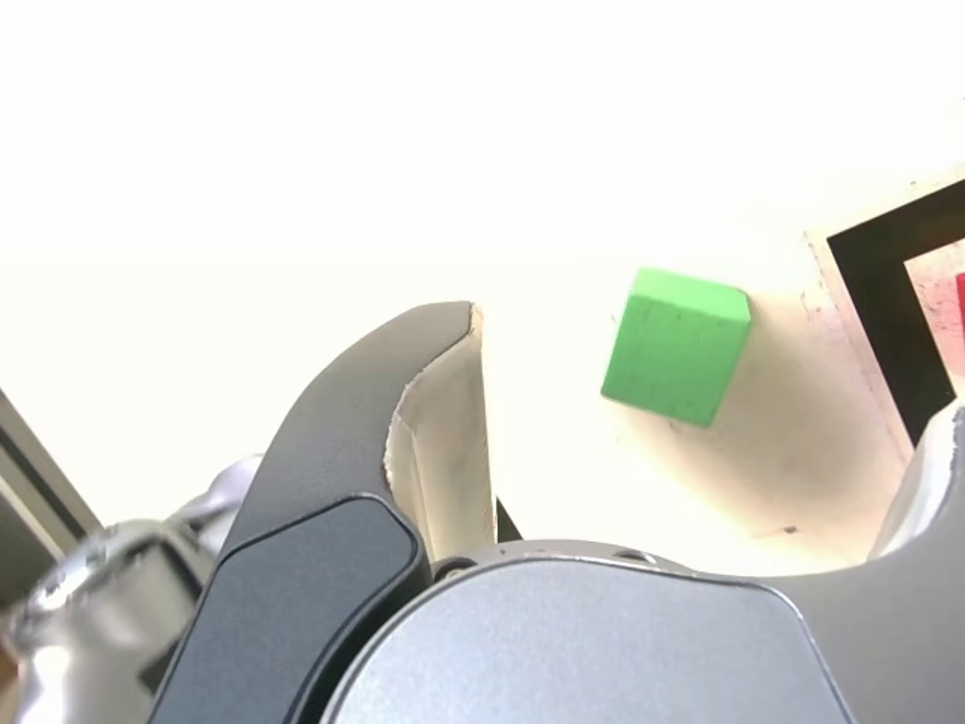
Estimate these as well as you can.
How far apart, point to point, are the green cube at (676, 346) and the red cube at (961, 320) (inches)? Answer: About 4.0 inches.
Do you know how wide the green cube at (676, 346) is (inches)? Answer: About 1.6 inches.
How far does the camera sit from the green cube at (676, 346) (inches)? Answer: About 7.6 inches.
